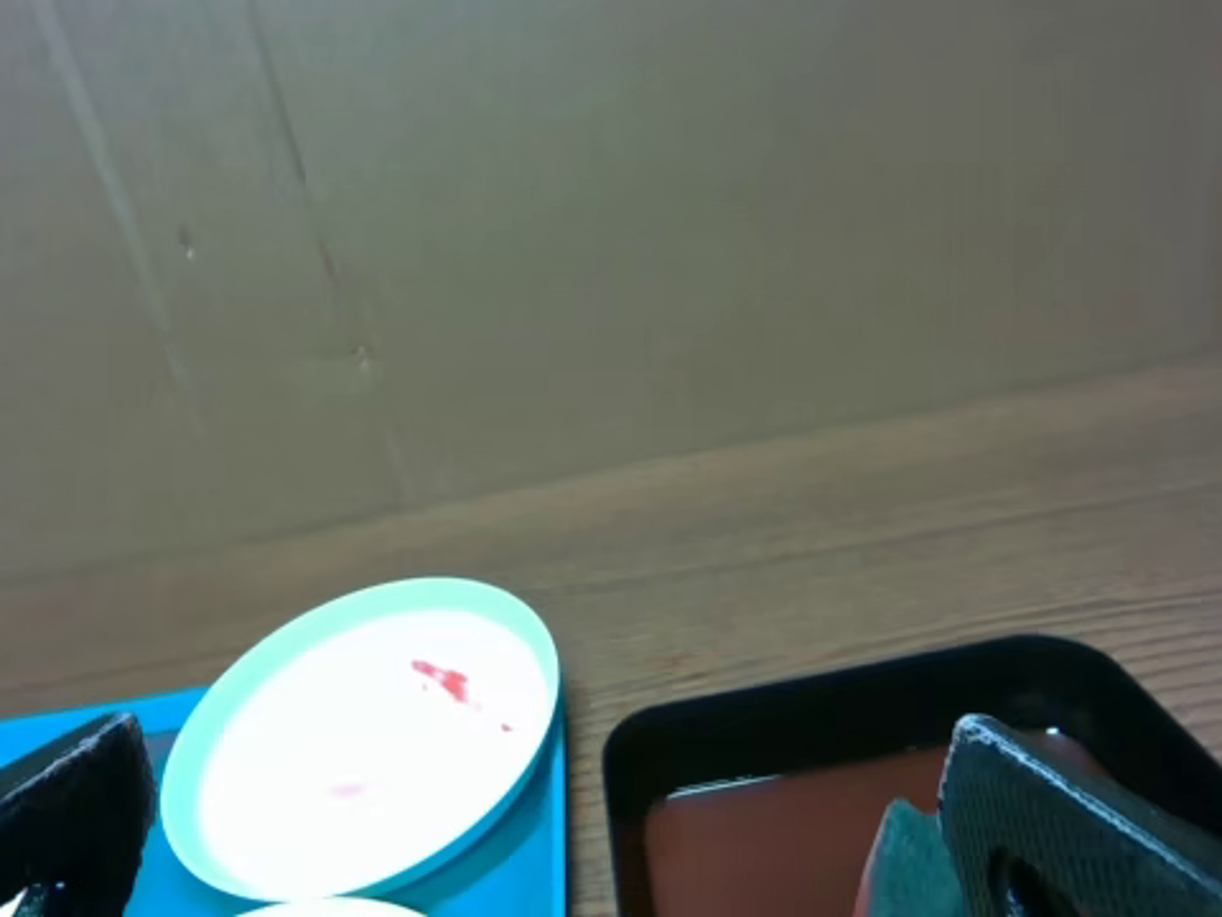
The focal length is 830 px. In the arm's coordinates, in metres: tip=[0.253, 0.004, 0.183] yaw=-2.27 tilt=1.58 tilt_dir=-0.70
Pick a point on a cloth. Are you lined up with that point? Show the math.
Cloth: at (905, 854)
Spot straight below the gripper: below the image
Error right in the image ≈ 0.076 m
Error up in the image ≈ 0.113 m
Image right, in the arm's axes = (cos(yaw), sin(yaw)) = (cos(-2.27), sin(-2.27)) = (-0.644, -0.765)
Image up, in the arm's axes = (-sin(yaw), cos(yaw)) = (0.765, -0.644)
Move = error right × image right + error up × image up = 0.076 × (-0.644, -0.765) + 0.113 × (0.765, -0.644) = (0.038, -0.131) m
New position = tip + move = (0.253, 0.004) + (0.038, -0.131) = (0.291, -0.127) m
Length of the move = √(0.038² + (-0.131)²) = 0.136 m
Lined up (within 0.02 m)? 0.136 ≥ 0.02, so no
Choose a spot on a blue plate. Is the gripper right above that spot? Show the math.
Blue plate: at (360, 739)
Spot straight below the gripper: below the image
Error right in the image ≈ -0.134 m
Error up in the image ≈ 0.232 m
Image right, in the arm's axes = (cos(yaw), sin(yaw)) = (cos(-2.27), sin(-2.27)) = (-0.644, -0.765)
Image up, in the arm's axes = (-sin(yaw), cos(yaw)) = (0.765, -0.644)
Move = error right × image right + error up × image up = -0.134 × (-0.644, -0.765) + 0.232 × (0.765, -0.644) = (0.264, -0.047) m
New position = tip + move = (0.253, 0.004) + (0.264, -0.047) = (0.517, -0.043) m
Length of the move = √(0.264² + (-0.047)²) = 0.268 m
Lined up (within 0.02 m)? 0.268 ≥ 0.02, so no
